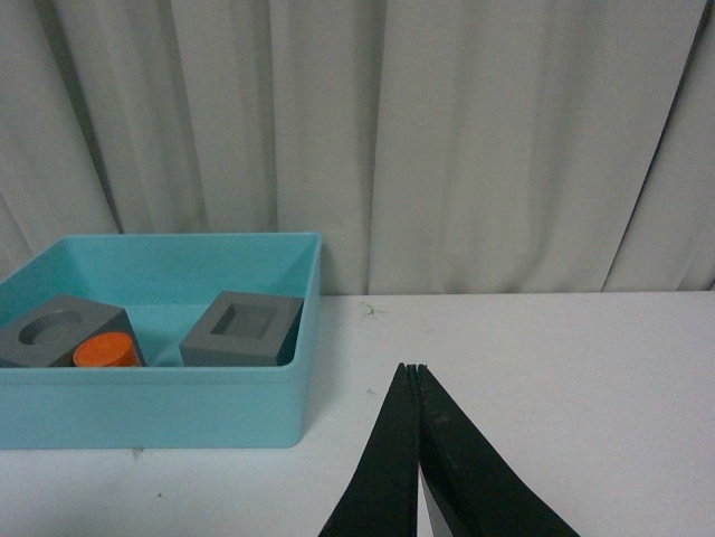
Question: I'd like the distance from the camera to the spot at [349, 113]. Tell me briefly.
Answer: 46.6 cm, roughly.

Question: How far away from the viewer does the white table at [559, 382] sit? Tell me briefly.
Answer: Maybe 46.5 cm.

Question: What is the distance between the camera and the pale curtain at [447, 134]? Tell me briefly.
Answer: It's about 47.1 cm away.

